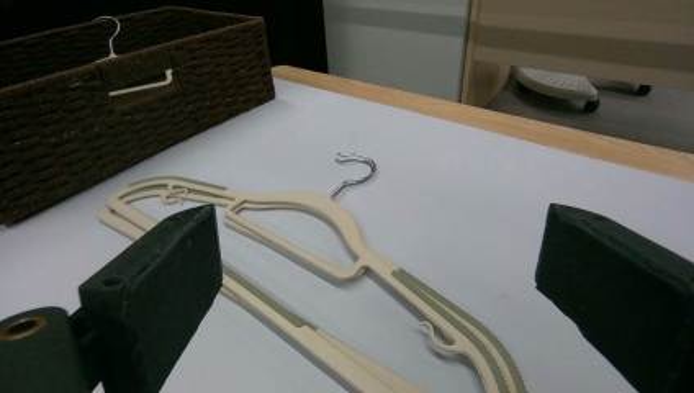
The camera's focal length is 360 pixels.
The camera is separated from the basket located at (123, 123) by 409 mm.
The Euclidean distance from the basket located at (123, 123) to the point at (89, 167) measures 62 mm.
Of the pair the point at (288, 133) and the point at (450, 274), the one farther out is the point at (288, 133).
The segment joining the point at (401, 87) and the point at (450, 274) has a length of 1510 mm.
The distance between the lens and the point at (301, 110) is 524 mm.
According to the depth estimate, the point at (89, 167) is 397 mm from the camera.
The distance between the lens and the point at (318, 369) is 225 mm.
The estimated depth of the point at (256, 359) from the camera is 234 mm.
